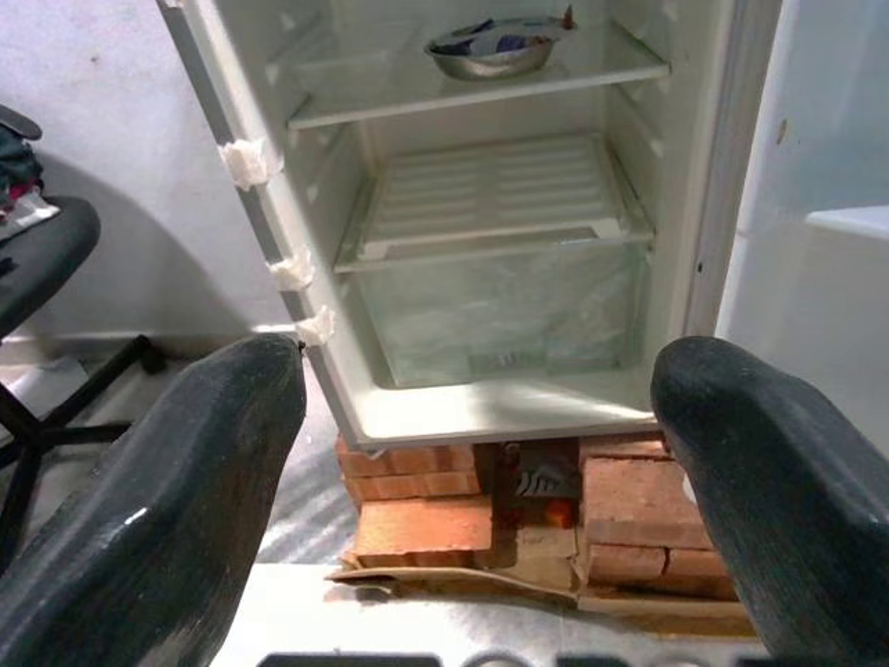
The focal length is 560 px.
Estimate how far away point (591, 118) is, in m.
0.828
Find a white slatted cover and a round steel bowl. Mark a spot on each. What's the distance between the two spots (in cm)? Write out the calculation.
White slatted cover: at (486, 193), depth ≈ 74.0 cm
Round steel bowl: at (492, 49), depth ≈ 57.8 cm
Offset in the image plane ≈ 11.0 cm
Depth offset = 74.0 − 57.8 = 16.2 cm
Straight-line distance = √(offset in the image plane² + depth offset²) = √(11.0² + 16.2²) = 19.6 cm
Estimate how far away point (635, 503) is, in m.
0.714
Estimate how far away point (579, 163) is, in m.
0.760
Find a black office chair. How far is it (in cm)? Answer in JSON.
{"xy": [40, 264], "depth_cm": 88.1}
